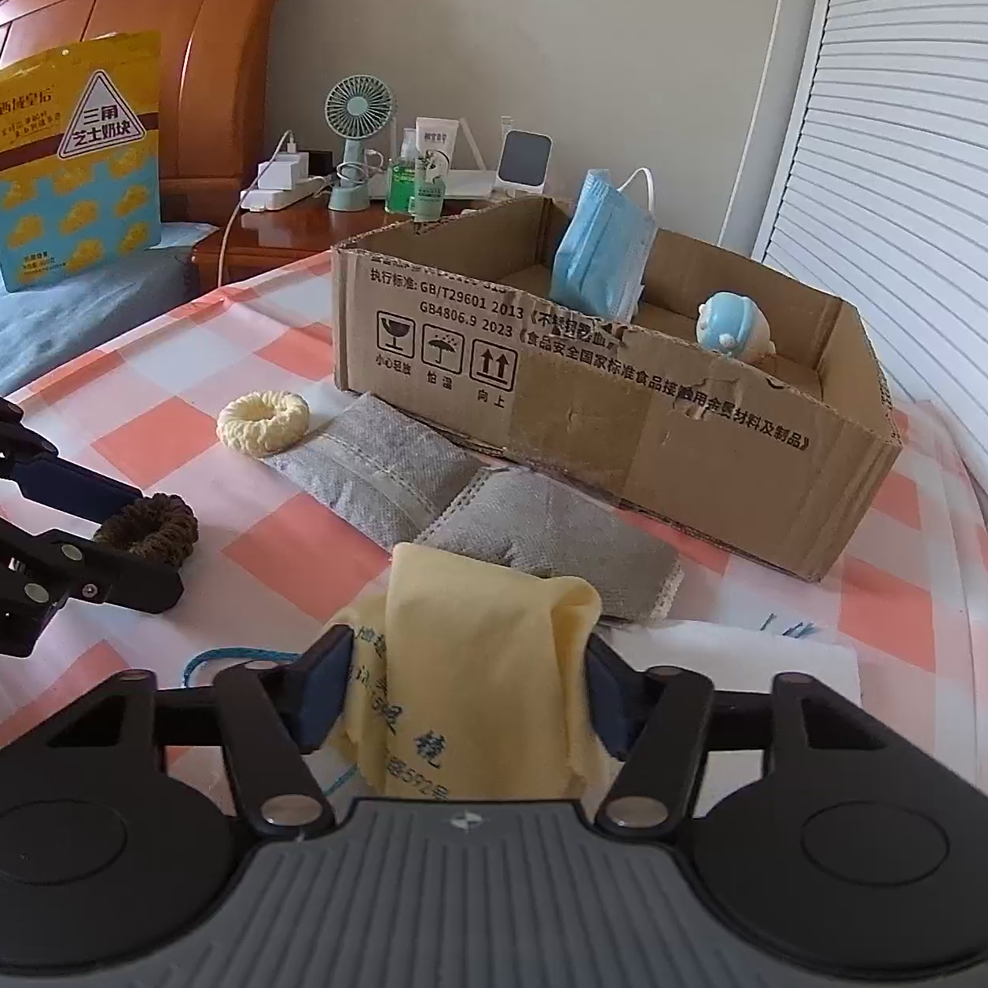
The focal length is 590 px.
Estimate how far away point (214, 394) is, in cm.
28.4
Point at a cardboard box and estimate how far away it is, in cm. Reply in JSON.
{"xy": [771, 460], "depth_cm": 19.8}
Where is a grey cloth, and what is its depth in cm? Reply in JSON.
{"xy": [514, 517], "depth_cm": 21.4}
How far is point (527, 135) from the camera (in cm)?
66.0
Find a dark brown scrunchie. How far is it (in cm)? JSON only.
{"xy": [156, 528], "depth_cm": 19.1}
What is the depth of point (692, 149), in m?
0.805
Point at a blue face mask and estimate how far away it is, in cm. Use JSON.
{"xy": [601, 258], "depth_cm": 34.2}
